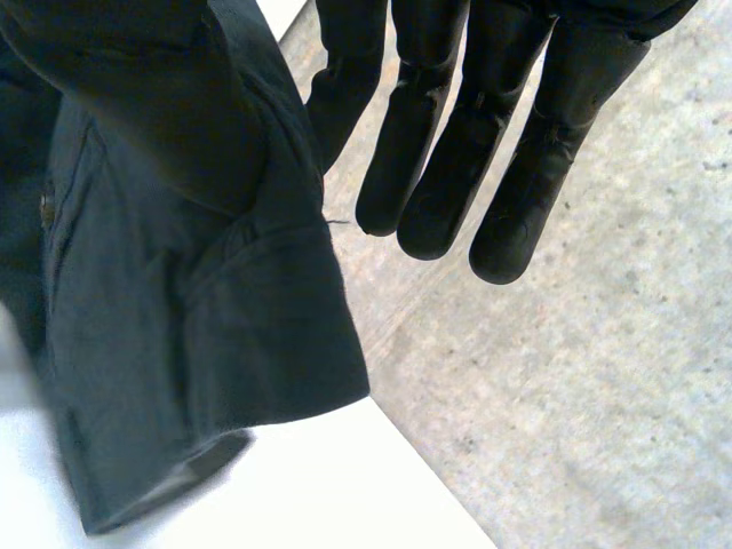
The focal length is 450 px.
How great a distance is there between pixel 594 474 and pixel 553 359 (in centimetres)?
15.5

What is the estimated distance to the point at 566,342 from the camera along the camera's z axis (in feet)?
2.039

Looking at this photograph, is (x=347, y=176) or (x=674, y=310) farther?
(x=347, y=176)

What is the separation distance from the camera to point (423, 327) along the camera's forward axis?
72.0 centimetres

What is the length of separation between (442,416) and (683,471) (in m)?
0.308

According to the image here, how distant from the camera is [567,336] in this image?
62.2 centimetres

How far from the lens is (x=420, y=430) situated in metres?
0.708

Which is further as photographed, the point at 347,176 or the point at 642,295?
the point at 347,176

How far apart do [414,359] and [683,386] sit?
35.8 centimetres

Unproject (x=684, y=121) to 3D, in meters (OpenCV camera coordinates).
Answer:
(0.420, -0.194, 0.581)

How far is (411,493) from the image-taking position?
23.89 inches

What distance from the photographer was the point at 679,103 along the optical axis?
23.00 inches

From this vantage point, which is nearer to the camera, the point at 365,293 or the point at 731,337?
the point at 731,337

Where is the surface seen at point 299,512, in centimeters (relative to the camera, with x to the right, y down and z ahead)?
(-6.6, 25.4, 46.9)

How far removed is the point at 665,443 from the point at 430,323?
0.340 m

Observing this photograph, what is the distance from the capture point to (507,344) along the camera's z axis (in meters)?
0.658

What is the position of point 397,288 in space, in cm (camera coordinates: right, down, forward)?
(5.9, 3.0, 74.7)

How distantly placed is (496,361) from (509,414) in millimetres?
76

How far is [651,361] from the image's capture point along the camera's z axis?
0.573 m

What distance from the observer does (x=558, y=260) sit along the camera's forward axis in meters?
0.636

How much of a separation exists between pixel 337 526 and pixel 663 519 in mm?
405
